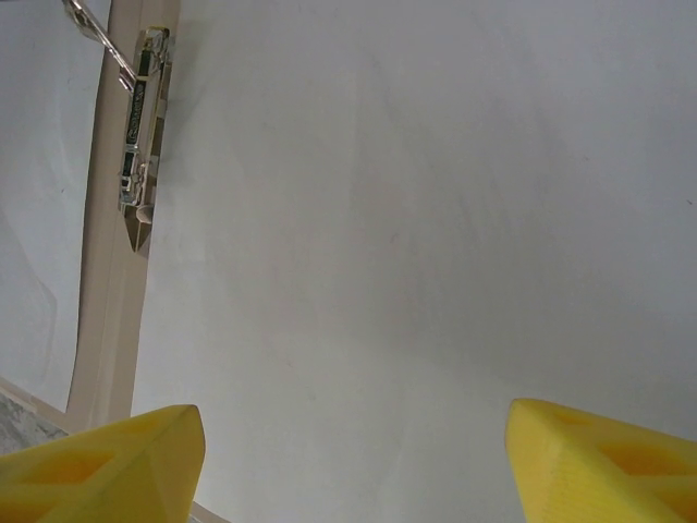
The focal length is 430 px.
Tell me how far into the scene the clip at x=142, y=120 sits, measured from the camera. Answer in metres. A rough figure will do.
0.18 m
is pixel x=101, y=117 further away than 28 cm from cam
nope
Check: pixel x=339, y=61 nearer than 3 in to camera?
nope
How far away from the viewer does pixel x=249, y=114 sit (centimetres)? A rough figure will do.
17 cm
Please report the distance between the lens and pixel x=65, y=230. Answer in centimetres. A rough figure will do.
23 cm
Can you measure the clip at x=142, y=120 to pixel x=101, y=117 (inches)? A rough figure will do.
2 in
